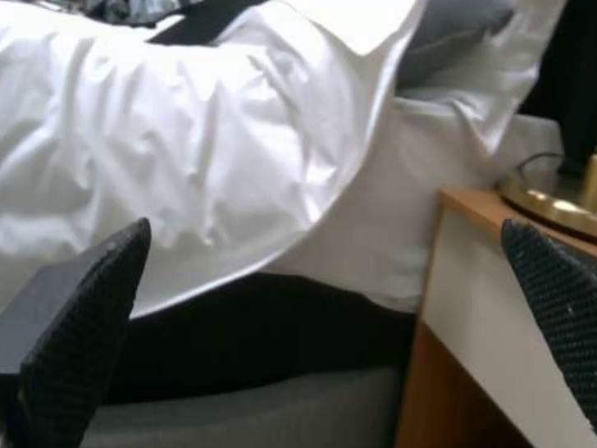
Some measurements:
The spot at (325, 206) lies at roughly 0.424 meters from the camera.
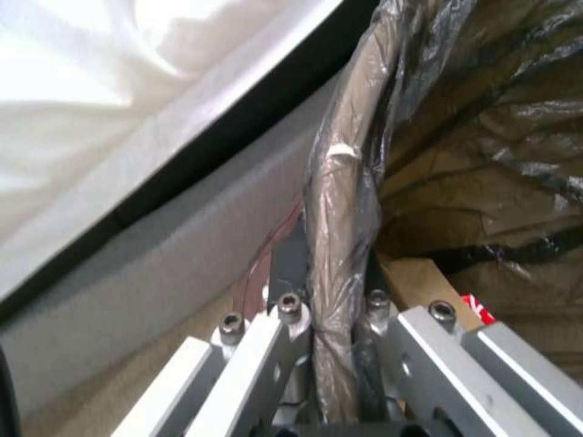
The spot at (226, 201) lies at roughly 0.438 meters from the camera.
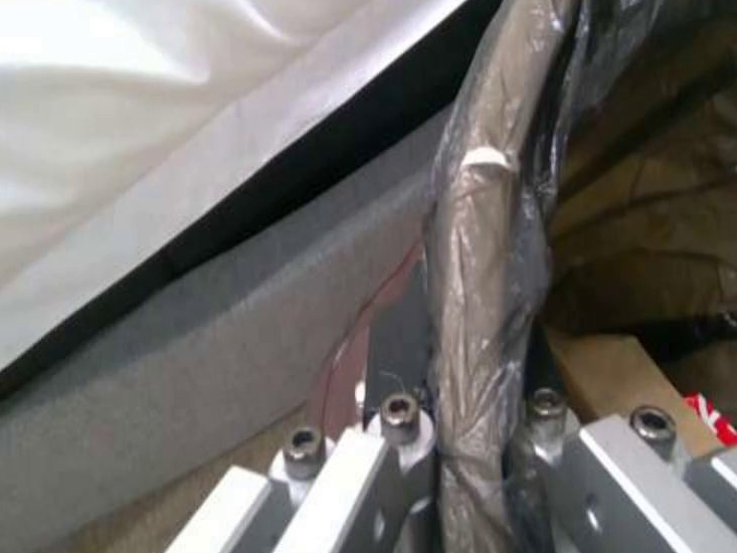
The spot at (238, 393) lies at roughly 0.490 meters from the camera.
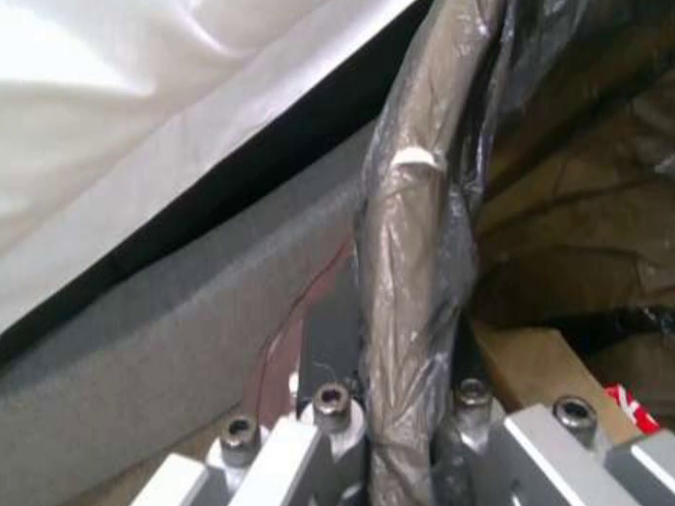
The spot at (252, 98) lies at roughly 0.334 meters from the camera.
